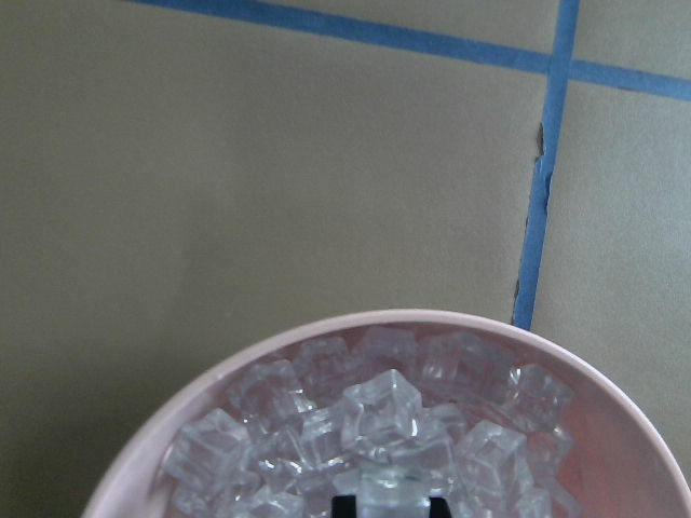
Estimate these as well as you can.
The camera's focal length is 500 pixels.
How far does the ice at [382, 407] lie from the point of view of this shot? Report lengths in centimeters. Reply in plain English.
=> From the viewpoint of this photo, the ice at [382, 407] is 17 cm away.
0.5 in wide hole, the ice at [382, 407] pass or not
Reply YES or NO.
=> NO
